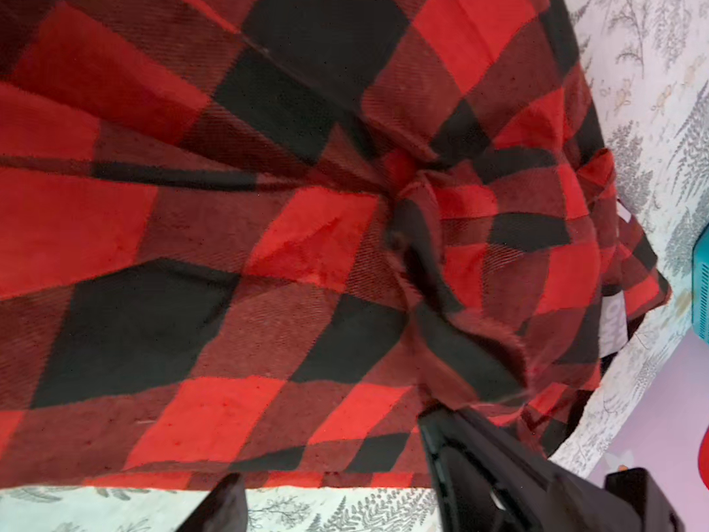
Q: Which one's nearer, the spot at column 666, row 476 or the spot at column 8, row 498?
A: The spot at column 8, row 498.
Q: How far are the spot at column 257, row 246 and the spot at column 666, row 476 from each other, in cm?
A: 77.2 centimetres.
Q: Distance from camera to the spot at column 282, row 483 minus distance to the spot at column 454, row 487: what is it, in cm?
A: 6.1 centimetres.
